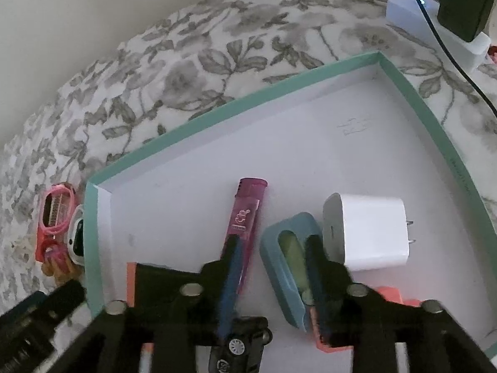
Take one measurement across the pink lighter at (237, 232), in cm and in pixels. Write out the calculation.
Physical size ~ 1.9 cm
Endpoints: (227, 230), (254, 236)
Size in the image = sqrt((254 - 227)**2 + (236 - 230)**2) = 28 px
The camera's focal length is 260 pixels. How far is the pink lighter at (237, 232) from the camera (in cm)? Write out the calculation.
Distance = focal length * physical size / size in the image = 260 * 1.9 / 28 = 17.6 cm
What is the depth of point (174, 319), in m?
0.063
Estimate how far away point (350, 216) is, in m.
0.128
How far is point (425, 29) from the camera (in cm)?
19.3
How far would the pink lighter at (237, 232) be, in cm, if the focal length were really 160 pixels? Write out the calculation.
Distance = focal length * physical size / size in the image = 160 * 1.9 / 28 = 10.9 cm
